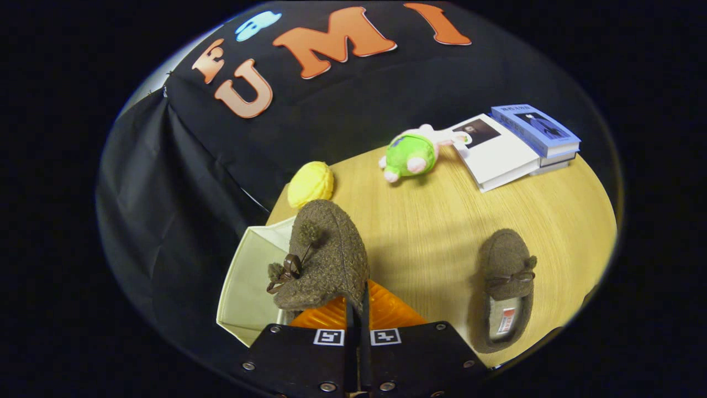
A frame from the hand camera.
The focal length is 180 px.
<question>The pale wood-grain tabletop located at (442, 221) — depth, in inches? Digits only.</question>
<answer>12.8</answer>
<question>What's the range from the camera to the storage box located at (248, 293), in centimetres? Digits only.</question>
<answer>28.3</answer>
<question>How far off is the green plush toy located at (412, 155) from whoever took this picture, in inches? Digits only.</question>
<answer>13.9</answer>
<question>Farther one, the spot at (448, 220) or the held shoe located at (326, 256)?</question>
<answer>spot at (448, 220)</answer>
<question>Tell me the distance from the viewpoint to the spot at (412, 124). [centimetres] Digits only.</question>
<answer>58.5</answer>
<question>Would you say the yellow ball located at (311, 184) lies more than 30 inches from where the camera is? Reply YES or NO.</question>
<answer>NO</answer>
